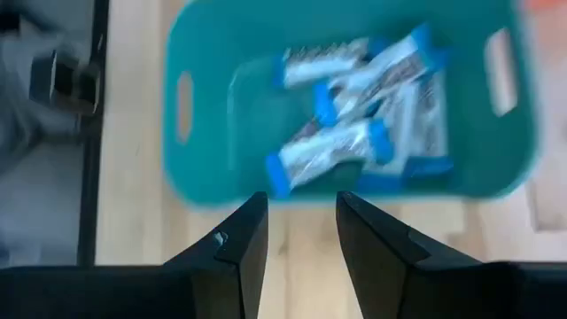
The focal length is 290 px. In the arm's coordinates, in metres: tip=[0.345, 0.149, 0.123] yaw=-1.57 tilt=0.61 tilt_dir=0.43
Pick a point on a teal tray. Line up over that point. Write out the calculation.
Teal tray: at (252, 120)
Where the gripper would land: (340, 209)
Error right in the image ≈ -0.071 m
Error up in the image ≈ 0.076 m
Image right, in the arm's axes = (cos(yaw), sin(yaw)) = (cos(-1.57), sin(-1.57)) = (0.001, -1.000)
Image up, in the arm's axes = (-sin(yaw), cos(yaw)) = (1.000, 0.001)
Move = error right × image right + error up × image up = -0.071 × (0.001, -1.000) + 0.076 × (1.000, 0.001) = (0.076, 0.071) m
New position = tip + move = (0.345, 0.149) + (0.076, 0.071) = (0.421, 0.220) m
Distance to move = √(0.076² + 0.071²) = 0.104 m
Lined up to begin with (within 0.02 m)? 0.104 ≥ 0.02, so no
